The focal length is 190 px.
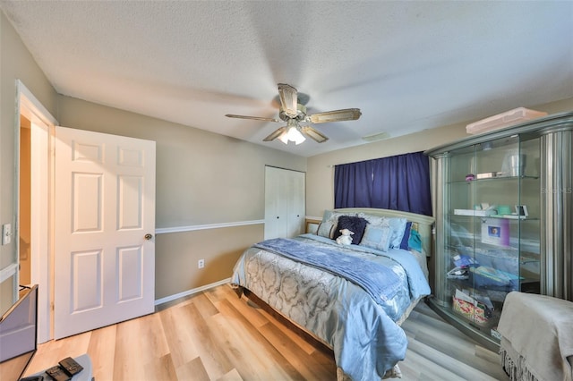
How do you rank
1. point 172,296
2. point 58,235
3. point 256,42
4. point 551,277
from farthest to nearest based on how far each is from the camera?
point 172,296 > point 58,235 > point 551,277 > point 256,42

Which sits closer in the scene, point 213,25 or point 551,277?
point 213,25

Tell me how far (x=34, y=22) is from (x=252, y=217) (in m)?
2.87

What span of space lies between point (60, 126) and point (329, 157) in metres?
3.75

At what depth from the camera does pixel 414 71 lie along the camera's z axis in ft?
4.92

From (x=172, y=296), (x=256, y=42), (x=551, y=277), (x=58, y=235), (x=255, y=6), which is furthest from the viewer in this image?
(x=172, y=296)

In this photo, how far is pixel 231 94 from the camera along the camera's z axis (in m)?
1.85

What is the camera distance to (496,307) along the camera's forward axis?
190 centimetres

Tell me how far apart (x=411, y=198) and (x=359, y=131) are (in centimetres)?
124

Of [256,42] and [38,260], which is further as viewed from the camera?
[38,260]

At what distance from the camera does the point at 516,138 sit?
68.2 inches

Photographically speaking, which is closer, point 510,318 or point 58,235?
point 510,318

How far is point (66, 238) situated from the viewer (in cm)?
181

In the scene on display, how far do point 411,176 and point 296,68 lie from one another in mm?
2369

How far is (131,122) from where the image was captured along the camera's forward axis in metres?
2.30

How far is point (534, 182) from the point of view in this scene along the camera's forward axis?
1686mm

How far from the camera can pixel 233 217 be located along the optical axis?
10.5 feet

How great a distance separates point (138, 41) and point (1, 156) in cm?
100

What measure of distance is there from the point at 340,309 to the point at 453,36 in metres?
1.91

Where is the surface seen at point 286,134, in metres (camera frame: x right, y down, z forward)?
(0.00, -0.58, 2.03)

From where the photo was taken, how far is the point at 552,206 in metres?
1.50

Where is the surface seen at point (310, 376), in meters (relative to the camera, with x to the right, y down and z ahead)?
(0.18, 1.41, 1.47)

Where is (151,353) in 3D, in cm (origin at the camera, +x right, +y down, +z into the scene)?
(-115, 140, 167)
